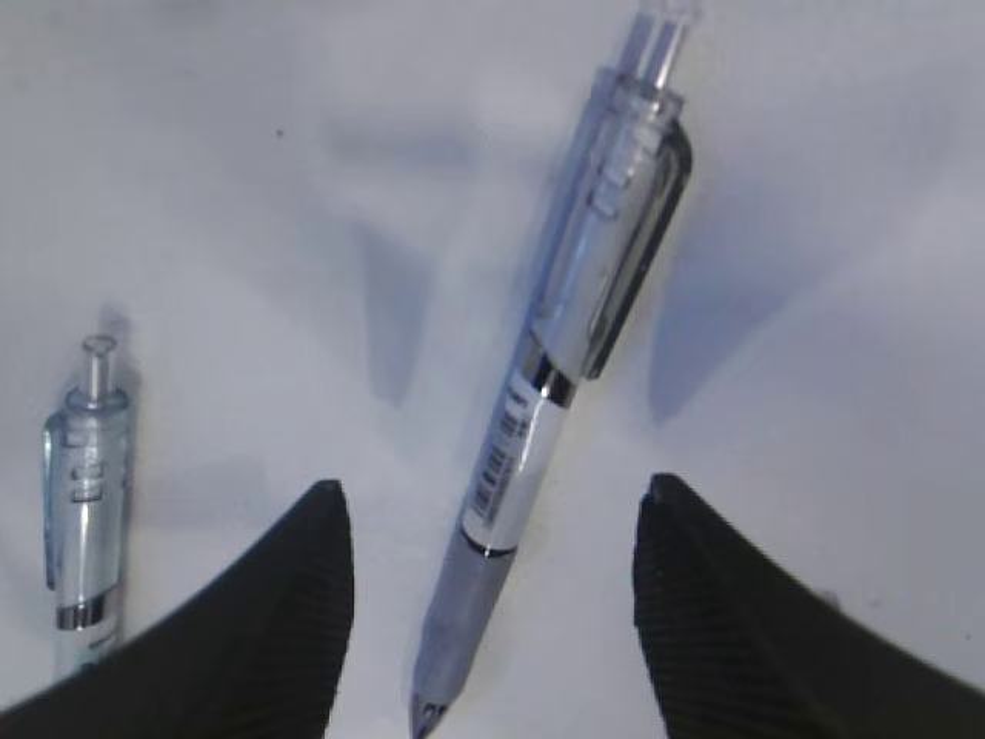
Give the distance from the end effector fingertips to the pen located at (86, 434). Distance is 7.5 cm.
